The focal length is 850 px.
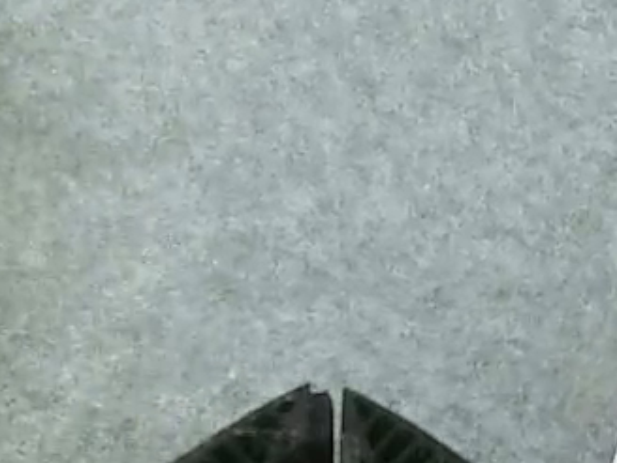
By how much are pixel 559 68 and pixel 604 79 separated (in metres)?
0.016

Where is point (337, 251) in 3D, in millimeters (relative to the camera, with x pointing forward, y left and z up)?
(277, -9, -6)

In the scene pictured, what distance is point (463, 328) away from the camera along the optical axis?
271 mm

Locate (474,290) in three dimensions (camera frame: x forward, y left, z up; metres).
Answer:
(0.274, -0.054, -0.019)

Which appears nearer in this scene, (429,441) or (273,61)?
(429,441)

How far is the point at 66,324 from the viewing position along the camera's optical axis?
0.273m

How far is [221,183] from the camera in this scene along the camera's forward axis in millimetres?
282

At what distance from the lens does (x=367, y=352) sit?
0.270 m

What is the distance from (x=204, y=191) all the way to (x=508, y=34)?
0.116 meters

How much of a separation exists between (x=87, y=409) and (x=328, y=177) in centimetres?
10.5

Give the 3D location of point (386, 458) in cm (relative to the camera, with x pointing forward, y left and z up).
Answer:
(12.0, -1.1, -3.2)

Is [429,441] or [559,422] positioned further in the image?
[559,422]

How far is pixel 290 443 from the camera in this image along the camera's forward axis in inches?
4.61

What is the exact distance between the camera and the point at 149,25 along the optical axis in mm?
294

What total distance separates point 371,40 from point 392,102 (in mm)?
23

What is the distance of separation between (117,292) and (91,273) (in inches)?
0.40

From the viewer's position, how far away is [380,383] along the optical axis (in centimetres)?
26.8

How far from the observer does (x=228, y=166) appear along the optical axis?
0.283 meters

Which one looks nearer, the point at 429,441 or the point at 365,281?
the point at 429,441

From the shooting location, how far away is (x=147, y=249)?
27.8 cm

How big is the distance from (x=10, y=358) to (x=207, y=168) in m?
0.085
